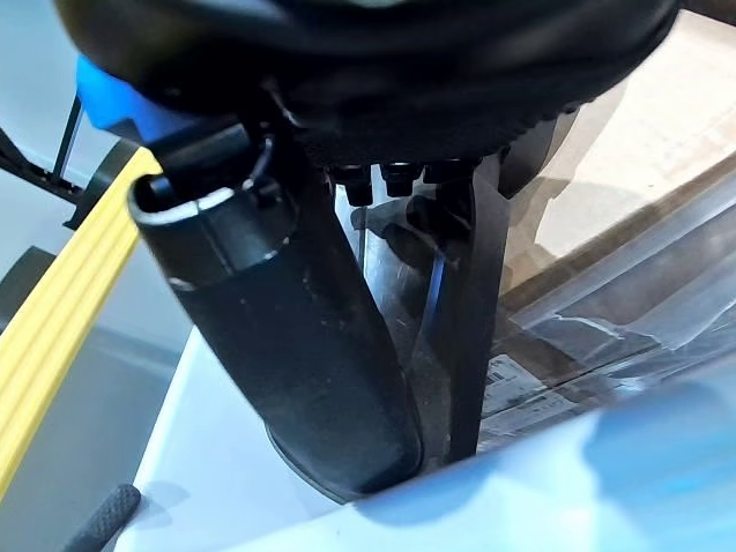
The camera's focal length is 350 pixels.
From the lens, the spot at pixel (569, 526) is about 6.6 centimetres away.
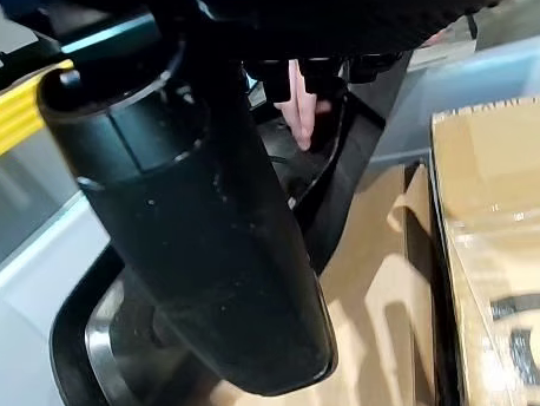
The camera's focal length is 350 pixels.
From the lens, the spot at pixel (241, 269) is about 6.6 centimetres away.
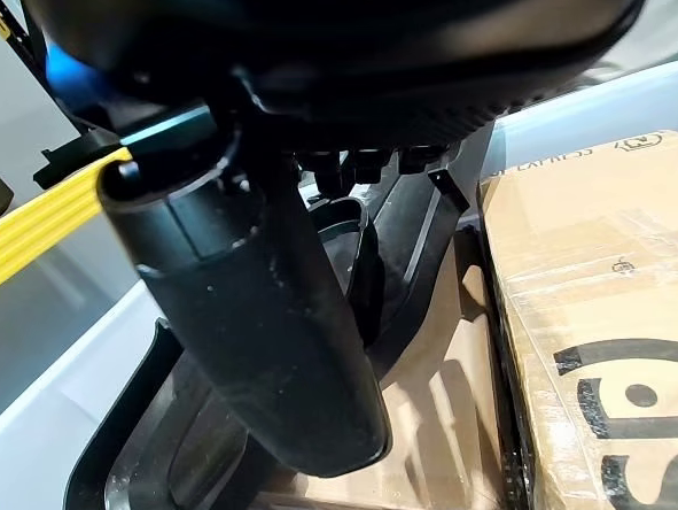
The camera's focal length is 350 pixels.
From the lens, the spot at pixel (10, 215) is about 36.2 centimetres away.
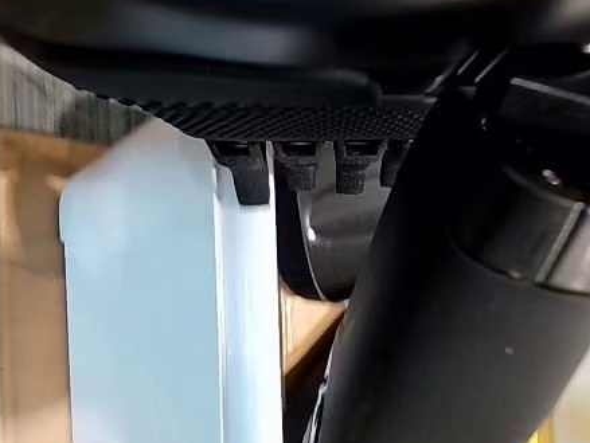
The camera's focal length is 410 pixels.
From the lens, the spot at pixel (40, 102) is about 56.0 centimetres away.
